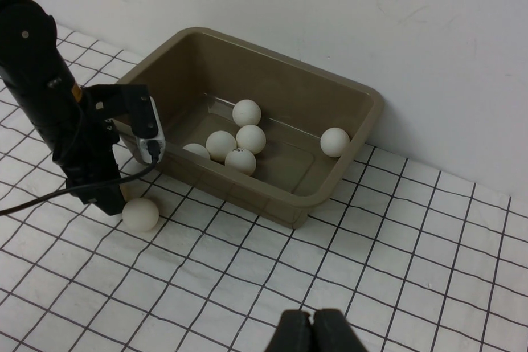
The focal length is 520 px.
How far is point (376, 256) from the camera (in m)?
0.614
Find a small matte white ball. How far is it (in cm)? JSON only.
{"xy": [246, 110], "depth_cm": 70.5}
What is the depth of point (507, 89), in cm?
58.8
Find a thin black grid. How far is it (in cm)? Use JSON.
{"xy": [368, 164], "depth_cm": 70.9}
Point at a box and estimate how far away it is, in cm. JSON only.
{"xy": [206, 72], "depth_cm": 75.1}
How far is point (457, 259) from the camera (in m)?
0.620
